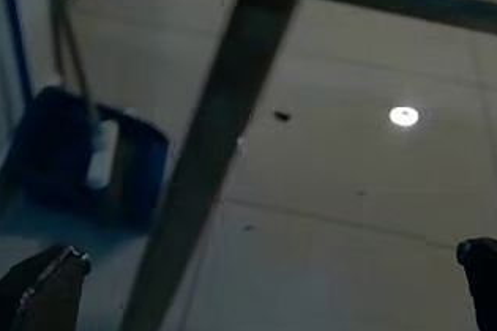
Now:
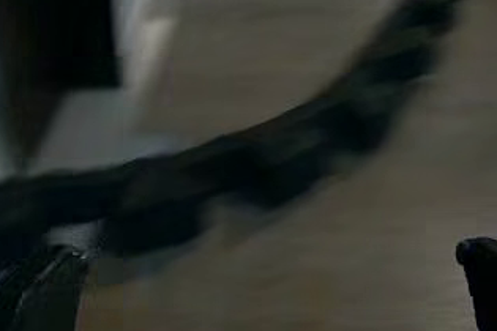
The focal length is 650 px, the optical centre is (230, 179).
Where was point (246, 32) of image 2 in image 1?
out of view
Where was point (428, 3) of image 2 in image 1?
out of view
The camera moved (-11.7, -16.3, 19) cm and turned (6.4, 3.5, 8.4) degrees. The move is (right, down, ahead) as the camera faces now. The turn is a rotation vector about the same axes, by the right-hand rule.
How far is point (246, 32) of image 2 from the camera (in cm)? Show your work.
Same point in image 1: out of view, so can't triangulate
Estimated depth ≈ 39.0 cm
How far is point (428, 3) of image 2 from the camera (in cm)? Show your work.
Same point in image 1: out of view, so can't triangulate
Estimated depth ≈ 38.7 cm
